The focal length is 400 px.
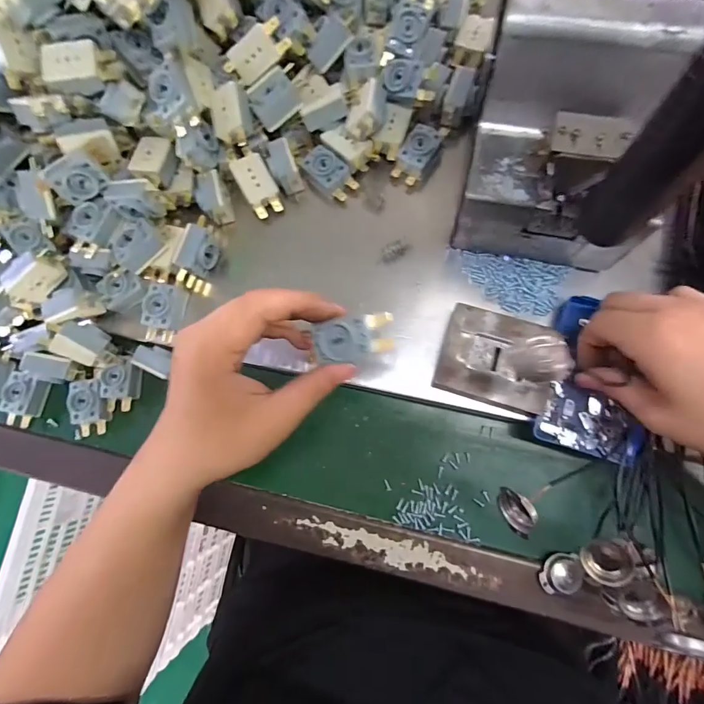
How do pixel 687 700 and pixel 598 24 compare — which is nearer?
pixel 598 24

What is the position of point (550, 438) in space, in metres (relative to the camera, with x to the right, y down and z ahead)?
(0.149, 0.066, 0.294)

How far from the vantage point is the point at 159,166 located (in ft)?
1.12

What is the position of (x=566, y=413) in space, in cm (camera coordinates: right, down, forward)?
(16.3, 4.7, 29.7)

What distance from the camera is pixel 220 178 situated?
1.183 feet

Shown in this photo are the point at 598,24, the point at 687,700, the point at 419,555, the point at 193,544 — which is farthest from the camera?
the point at 193,544

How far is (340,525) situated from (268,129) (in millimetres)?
335

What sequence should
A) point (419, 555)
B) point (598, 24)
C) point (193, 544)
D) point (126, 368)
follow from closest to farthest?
1. point (598, 24)
2. point (419, 555)
3. point (126, 368)
4. point (193, 544)

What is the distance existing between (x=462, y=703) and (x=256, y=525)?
0.632ft

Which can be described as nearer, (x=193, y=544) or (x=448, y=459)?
(x=448, y=459)

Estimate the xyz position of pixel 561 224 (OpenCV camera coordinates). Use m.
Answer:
(0.140, -0.084, 0.266)

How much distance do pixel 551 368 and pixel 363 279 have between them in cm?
18.6

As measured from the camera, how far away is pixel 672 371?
21.5cm

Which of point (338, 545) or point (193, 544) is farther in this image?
point (193, 544)

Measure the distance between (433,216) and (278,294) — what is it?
0.647 feet

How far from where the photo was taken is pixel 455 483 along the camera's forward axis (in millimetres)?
322

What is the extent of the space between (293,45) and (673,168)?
0.30m

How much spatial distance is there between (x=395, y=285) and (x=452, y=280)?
0.156ft

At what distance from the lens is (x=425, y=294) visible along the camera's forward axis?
1.097 feet

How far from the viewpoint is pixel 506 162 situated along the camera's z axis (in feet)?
0.86

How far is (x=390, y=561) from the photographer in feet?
1.03

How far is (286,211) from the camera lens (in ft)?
1.22

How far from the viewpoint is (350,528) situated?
1.059ft
